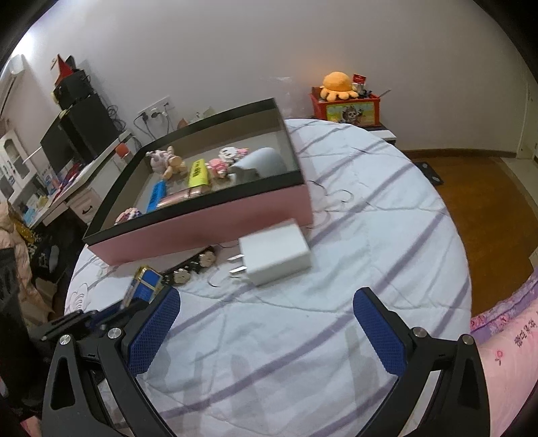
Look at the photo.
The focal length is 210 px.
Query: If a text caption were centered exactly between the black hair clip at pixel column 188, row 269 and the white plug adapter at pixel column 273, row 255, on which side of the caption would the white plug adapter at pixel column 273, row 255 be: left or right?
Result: right
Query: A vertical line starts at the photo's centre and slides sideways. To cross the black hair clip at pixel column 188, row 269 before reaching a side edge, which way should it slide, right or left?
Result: left
